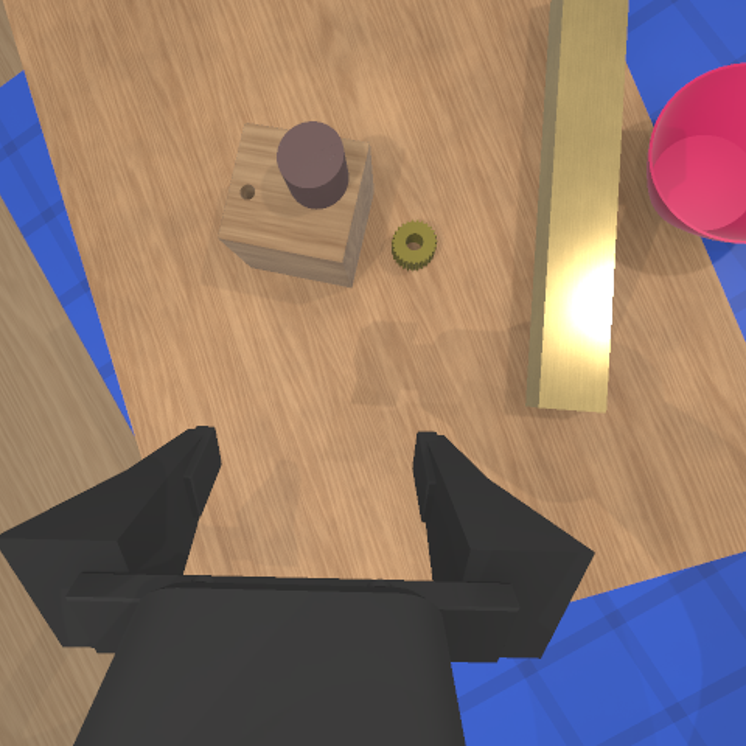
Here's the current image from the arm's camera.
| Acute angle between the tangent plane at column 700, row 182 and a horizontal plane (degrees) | 0° |
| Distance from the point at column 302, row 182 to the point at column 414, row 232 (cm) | 8.1 centimeters |
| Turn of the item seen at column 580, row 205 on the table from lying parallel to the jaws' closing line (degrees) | 87° |
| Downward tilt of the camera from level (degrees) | 87° |
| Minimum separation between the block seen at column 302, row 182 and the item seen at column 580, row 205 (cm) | 10.1 centimeters |
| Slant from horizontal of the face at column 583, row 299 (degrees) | 0° |
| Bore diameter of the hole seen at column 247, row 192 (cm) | 0.8 centimeters |
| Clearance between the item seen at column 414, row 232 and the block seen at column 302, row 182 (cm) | 1.9 centimeters |
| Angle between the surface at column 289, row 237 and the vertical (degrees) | 90° |
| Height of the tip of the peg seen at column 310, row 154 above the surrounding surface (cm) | 2.2 centimeters |
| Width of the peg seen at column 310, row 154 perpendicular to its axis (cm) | 3.2 centimeters |
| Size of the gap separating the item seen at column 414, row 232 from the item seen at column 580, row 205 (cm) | 6.0 centimeters |
